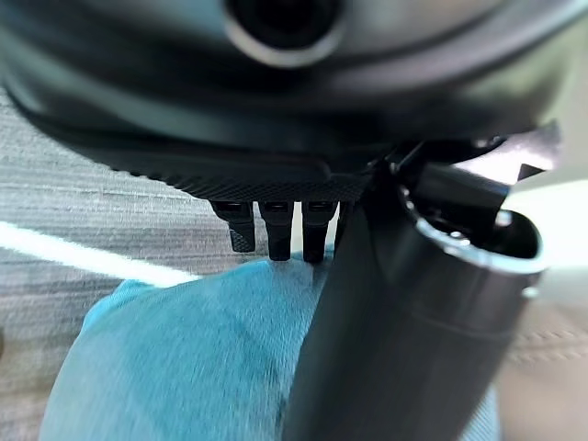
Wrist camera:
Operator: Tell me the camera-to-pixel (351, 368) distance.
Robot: ~0.081 meters
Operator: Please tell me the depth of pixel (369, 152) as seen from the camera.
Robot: ~0.063 meters
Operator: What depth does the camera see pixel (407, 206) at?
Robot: ~0.068 meters
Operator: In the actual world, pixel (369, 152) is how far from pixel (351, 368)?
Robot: ~0.060 meters
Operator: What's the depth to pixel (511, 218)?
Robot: ~0.071 meters
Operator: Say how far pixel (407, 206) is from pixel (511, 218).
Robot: ~0.028 meters
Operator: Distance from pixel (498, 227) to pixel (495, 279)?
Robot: ~0.019 meters
